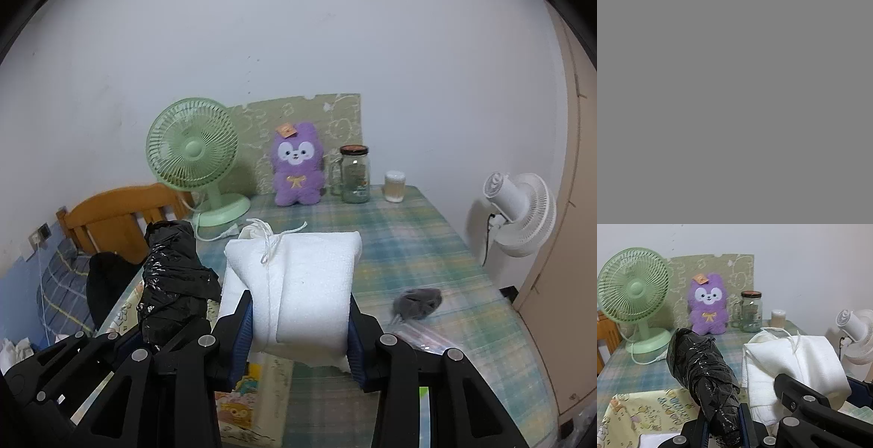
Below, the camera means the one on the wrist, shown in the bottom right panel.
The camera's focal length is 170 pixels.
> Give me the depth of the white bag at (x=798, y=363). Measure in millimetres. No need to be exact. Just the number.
124
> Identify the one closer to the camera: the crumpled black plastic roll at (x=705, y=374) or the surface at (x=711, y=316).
crumpled black plastic roll at (x=705, y=374)
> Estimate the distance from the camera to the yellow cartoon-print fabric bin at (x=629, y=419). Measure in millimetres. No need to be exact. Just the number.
197
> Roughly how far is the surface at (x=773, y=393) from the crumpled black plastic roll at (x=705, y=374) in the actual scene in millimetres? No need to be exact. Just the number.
56
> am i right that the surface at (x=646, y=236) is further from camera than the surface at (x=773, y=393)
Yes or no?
yes
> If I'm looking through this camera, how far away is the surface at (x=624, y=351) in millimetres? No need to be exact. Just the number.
506
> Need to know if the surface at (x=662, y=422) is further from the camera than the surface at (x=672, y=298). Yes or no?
no
